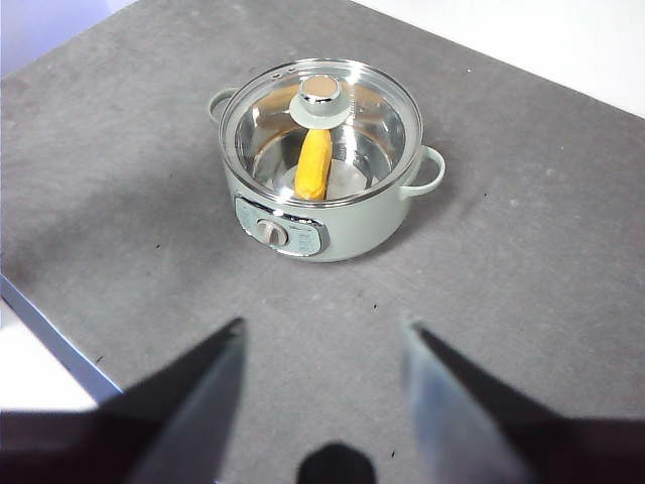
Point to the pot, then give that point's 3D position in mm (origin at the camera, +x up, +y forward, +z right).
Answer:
[323, 191], at (62, 563, -9)

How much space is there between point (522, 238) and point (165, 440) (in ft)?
1.975

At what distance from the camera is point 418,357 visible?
4.40 inches

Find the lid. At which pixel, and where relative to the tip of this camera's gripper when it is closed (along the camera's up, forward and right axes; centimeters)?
(319, 102), offset (16.9, 33.7, -1.1)

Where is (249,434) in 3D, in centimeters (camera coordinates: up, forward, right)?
(-20.5, 48.3, -8.6)

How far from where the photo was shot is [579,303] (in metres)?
0.556

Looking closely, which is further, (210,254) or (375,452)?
(210,254)

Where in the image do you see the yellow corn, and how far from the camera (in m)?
[313,164], 0.563 m

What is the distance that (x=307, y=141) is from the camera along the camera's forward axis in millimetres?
582

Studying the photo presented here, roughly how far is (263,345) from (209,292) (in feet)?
0.329

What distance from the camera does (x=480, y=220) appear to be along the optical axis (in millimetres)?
623

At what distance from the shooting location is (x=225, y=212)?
63.6cm

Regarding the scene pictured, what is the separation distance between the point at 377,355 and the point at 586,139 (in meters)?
0.472

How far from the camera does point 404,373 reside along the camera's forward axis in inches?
20.23

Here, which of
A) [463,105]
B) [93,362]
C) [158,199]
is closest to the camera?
[93,362]

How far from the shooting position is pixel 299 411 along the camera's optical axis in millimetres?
495

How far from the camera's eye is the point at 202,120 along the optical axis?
0.731 m

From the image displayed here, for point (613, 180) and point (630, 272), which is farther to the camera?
point (613, 180)

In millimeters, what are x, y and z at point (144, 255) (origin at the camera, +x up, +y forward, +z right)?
(-20, 600, -245)

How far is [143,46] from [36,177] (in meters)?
0.320
